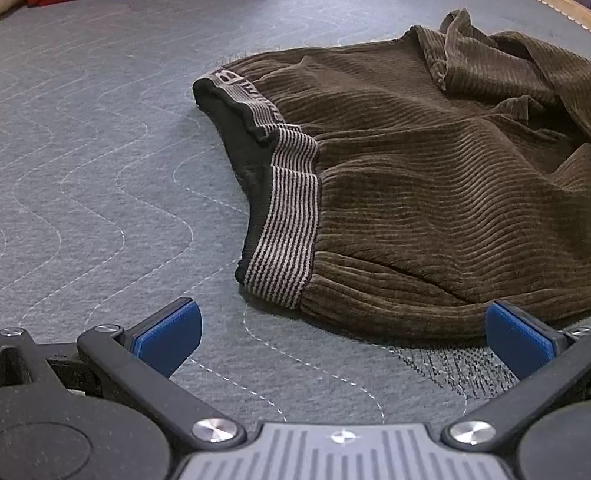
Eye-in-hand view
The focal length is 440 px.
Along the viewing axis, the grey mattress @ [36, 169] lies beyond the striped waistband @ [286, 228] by 0.059 metres.
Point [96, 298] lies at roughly 0.274 metres from the camera.
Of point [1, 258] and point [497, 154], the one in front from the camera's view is point [1, 258].
